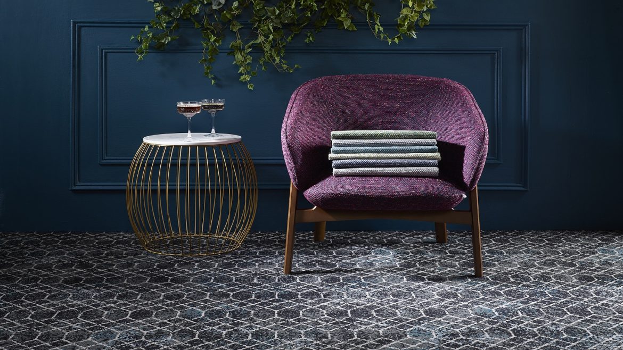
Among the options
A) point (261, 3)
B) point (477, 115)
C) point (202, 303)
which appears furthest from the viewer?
point (261, 3)

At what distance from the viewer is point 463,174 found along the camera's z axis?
268 centimetres

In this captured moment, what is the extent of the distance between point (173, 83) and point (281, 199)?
0.80 m

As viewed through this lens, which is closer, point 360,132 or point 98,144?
point 360,132

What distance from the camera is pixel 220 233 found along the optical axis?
134 inches

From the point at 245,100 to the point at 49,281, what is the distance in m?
1.33

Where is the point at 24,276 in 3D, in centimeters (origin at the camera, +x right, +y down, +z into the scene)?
(-113, 40, 264)

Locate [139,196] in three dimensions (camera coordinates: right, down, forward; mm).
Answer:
(-867, 109, 3375)

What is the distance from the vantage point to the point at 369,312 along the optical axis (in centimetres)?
225

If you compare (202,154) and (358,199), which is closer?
(358,199)

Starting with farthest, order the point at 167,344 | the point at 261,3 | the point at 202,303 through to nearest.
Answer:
the point at 261,3 > the point at 202,303 > the point at 167,344

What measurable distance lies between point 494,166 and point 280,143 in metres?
1.11

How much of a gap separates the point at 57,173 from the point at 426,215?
1.93m

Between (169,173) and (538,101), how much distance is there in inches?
75.8

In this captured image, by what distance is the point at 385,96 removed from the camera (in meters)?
3.05

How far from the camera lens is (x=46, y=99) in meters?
3.37

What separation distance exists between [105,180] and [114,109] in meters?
0.37

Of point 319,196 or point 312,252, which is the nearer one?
point 319,196

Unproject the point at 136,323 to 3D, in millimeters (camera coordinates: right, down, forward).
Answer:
(-559, 474, 2137)

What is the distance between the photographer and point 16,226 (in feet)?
11.2

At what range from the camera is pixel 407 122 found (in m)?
3.03

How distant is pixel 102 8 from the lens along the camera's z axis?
3.32 m

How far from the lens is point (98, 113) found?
3.37 meters
